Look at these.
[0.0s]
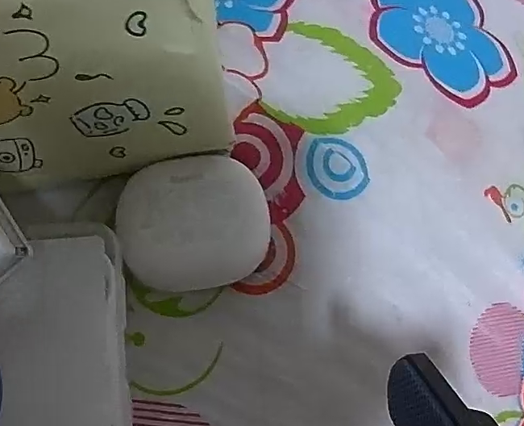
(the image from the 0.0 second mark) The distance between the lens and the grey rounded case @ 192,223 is 16.3 centimetres.
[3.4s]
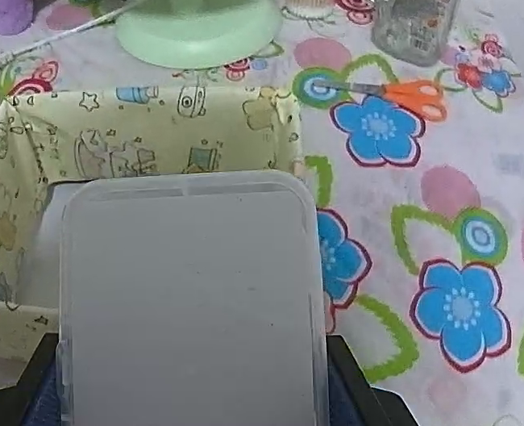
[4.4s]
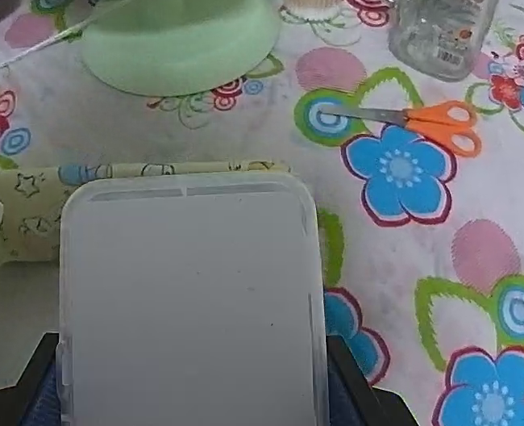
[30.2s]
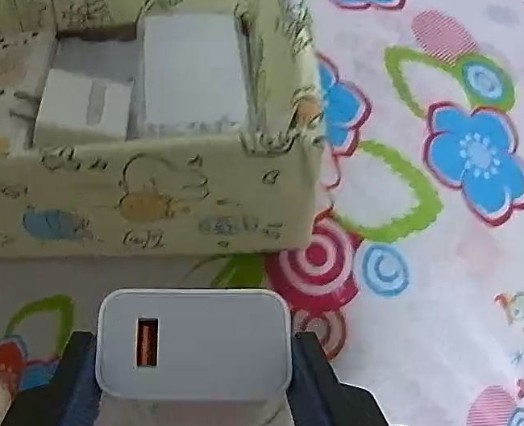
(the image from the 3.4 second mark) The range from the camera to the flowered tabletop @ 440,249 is 35.5 centimetres.
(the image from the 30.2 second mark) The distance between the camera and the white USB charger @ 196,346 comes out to 11.4 centimetres.
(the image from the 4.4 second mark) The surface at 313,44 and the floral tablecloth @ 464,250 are 21.3 centimetres apart.
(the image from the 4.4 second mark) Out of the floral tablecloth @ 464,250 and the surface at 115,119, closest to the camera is the floral tablecloth @ 464,250.
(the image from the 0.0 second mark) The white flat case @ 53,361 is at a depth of 13.2 centimetres.
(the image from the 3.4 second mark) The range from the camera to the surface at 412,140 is 41.5 centimetres.
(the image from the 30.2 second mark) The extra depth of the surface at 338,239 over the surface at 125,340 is 14.0 centimetres.
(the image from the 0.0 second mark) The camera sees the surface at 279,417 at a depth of 16.0 centimetres.
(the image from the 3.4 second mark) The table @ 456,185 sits 39.0 centimetres from the camera.
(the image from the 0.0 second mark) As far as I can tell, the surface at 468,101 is 21.5 centimetres from the camera.
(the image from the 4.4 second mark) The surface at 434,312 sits 29.0 centimetres from the camera.
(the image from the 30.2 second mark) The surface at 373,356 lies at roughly 22.9 centimetres from the camera.
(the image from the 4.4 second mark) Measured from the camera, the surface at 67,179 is 22.2 centimetres away.
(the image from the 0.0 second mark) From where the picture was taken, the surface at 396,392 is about 11.4 centimetres away.
